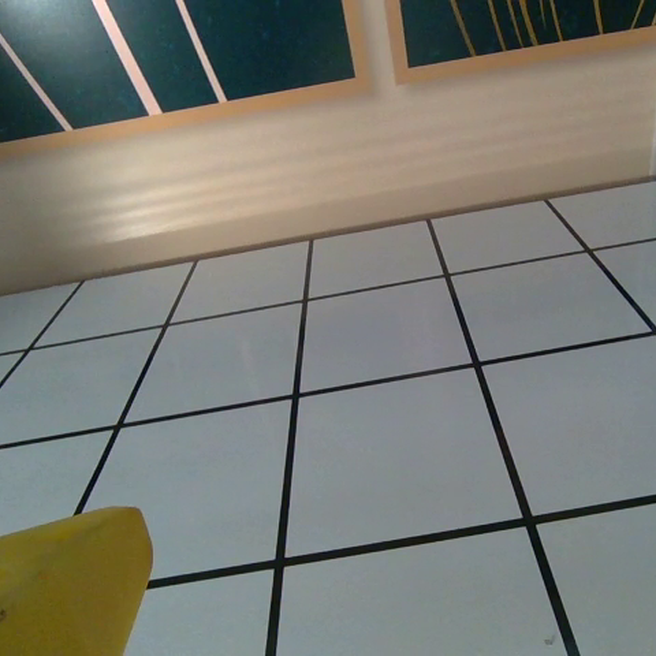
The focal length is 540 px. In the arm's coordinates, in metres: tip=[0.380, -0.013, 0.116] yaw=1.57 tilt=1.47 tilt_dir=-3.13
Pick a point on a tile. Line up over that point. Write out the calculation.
Tile: pixel (468, 595)
Going straight down, the gripper lands: below the picture
Error right in the picture: about 0.007 m
Error up in the picture: about 0.052 m
Picture right, in the arm's axes = (cos(yaw), sin(yaw)) = (cos(1.57), sin(1.57)) = (0.001, 1.000)
Picture up, in the arm's axes = (-sin(yaw), cos(yaw)) = (-1.000, 0.001)
Move = error right * picture right + error up * picture up = 0.007 * (0.001, 1.000) + 0.052 * (-1.000, 0.001) = (-0.052, 0.007) m
New position = tip + move = (0.380, -0.013) + (-0.052, 0.007) = (0.328, -0.006) m
Distance to move = sqrt((-0.052)^2 + 0.007^2) = 0.052 m
Lined up to begin with (within 0.02 m)? 0.052 >= 0.02, so no
